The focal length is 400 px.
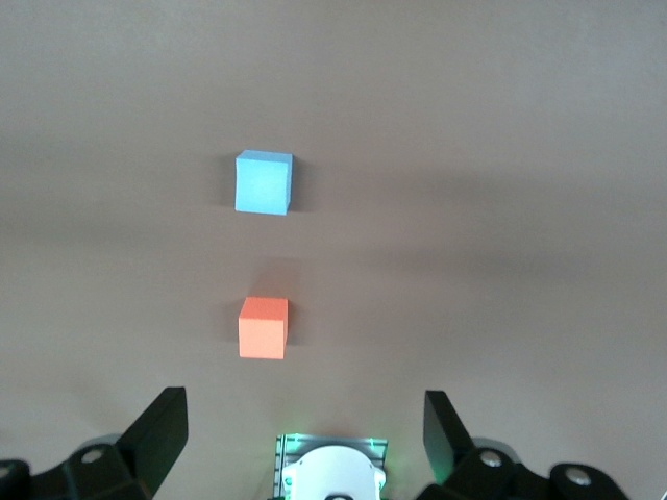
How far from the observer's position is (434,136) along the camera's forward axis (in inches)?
19.68

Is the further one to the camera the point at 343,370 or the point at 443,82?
the point at 343,370

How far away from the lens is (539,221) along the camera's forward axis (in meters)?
0.55

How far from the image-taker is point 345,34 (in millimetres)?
452

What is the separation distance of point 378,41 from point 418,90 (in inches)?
2.82

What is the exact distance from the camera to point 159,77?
0.47 m

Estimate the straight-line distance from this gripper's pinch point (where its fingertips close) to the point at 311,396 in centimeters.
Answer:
53.2

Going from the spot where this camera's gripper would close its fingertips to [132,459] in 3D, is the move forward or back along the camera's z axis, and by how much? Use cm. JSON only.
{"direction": "back", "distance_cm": 5.2}

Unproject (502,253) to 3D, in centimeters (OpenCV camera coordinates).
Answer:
(23.4, 0.3, 56.6)

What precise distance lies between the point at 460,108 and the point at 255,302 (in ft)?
1.22

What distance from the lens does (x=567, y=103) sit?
0.49 m

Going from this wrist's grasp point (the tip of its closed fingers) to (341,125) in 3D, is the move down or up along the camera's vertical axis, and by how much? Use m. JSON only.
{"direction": "up", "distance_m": 0.214}

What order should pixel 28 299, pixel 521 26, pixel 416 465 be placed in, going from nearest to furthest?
pixel 521 26
pixel 28 299
pixel 416 465

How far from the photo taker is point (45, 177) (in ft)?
1.67

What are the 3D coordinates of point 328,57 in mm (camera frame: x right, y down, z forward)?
(-8, -223, 462)

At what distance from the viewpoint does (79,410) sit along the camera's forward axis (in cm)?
66.6

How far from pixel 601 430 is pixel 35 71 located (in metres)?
1.00

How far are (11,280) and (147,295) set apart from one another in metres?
0.19

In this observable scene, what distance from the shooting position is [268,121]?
48.9 cm

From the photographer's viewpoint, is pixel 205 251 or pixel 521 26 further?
pixel 205 251

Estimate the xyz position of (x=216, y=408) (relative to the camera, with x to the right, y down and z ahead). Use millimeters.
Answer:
(-200, 263, 671)

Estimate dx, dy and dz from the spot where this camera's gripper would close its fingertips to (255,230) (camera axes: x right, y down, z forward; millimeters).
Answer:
(-98, -88, 381)

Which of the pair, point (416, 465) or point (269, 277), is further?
point (416, 465)

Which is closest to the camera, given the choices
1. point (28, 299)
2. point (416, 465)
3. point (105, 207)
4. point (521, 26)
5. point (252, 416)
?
point (521, 26)

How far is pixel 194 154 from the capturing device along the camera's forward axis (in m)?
0.50

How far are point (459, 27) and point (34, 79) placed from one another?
0.49 metres

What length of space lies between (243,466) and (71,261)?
45.8cm
